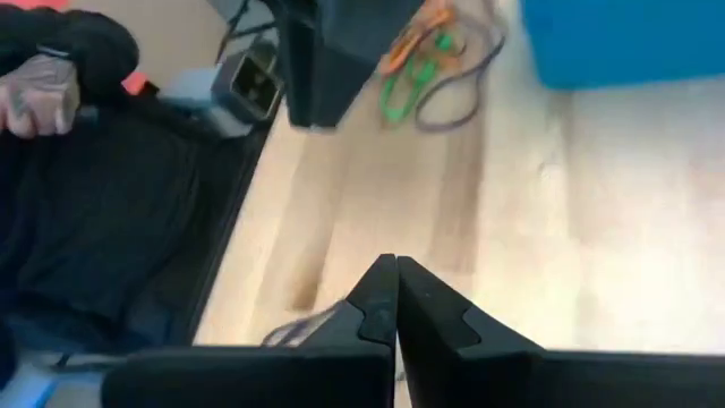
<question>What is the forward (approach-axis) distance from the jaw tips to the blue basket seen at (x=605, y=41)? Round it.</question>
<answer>It's 10 cm.</answer>
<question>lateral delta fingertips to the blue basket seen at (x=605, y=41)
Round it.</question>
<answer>Close to 11 cm right.</answer>
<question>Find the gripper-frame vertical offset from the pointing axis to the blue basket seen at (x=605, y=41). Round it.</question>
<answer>It's 7 cm up in the gripper's frame.</answer>
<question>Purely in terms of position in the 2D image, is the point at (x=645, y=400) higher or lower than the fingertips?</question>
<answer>The point at (x=645, y=400) is lower in the 2D image.</answer>
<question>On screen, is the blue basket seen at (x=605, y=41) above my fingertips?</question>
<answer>Yes.</answer>
